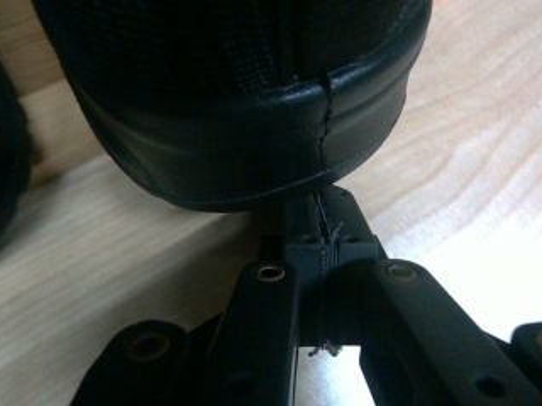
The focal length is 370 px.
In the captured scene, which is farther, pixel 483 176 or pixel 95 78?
pixel 483 176

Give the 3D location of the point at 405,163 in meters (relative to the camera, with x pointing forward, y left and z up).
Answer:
(0.121, -0.045, 0.013)

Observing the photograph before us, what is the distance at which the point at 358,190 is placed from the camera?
0.117m

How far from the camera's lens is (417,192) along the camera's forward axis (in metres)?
0.119

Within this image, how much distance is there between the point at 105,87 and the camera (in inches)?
2.44

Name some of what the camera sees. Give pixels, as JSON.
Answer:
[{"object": "black shoe", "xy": [243, 102]}]

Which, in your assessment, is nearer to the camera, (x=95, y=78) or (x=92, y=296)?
(x=95, y=78)

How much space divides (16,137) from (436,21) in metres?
0.145

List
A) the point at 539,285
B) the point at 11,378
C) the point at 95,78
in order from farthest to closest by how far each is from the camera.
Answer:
the point at 539,285 > the point at 11,378 > the point at 95,78

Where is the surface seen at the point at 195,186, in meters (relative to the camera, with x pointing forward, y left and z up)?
(0.077, 0.016, 0.003)

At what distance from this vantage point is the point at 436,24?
0.134m

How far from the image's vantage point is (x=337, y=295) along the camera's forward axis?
80mm

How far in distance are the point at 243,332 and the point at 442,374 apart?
2.9 cm

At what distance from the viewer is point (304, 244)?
3.05 inches

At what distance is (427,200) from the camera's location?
0.389 feet

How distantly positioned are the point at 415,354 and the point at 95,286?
3.34 inches

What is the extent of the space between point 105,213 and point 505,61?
0.489ft

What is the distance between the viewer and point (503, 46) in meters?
0.136
